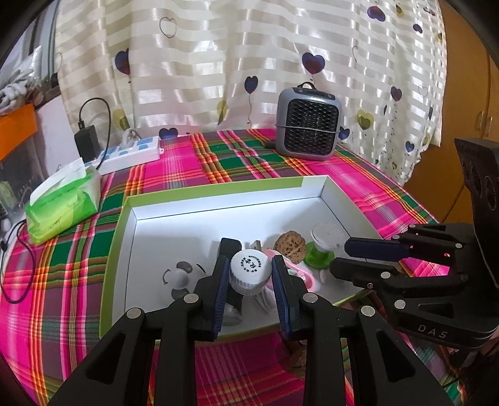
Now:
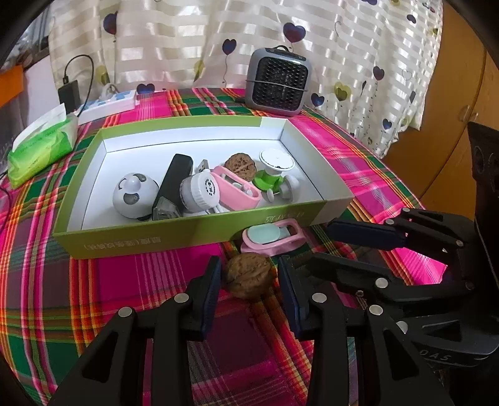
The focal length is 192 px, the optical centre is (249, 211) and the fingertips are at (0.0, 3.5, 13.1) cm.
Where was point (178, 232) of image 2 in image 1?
[241, 336]
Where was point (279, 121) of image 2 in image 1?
[320, 178]
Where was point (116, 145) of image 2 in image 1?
[147, 212]
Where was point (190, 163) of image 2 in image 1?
[240, 247]
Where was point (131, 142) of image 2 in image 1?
[164, 210]
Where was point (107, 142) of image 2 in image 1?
[136, 210]
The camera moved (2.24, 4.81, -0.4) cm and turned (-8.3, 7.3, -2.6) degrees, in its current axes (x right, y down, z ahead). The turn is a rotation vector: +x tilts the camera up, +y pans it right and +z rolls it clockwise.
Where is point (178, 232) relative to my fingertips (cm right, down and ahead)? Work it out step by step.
Same point in image 1: (241, 336)
Lens distortion: too large to triangulate
Depth by eye ≈ 11.3 cm
Right of the camera ≈ -4.4 cm
Down from the camera ≈ 1.3 cm
From the fingertips = (right, down, depth) - fingertips = (-4.4, 1.3, 11.3) - (0.0, 3.5, 13.1) = (-4.4, -2.2, -1.8) cm
Would closing now pinch that exact spot? no
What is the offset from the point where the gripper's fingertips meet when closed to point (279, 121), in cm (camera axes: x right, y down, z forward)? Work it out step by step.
Same point in image 1: (320, 178)
Lens distortion: too large to triangulate
Depth by eye ≈ 23.3 cm
Right of the camera ≈ 3.9 cm
Down from the camera ≈ -12.0 cm
From the fingertips = (right, down, depth) - fingertips = (3.9, -12.0, 23.3) - (0.0, 3.5, 13.1) = (3.9, -15.5, 10.2) cm
Would closing now pinch that exact spot? no
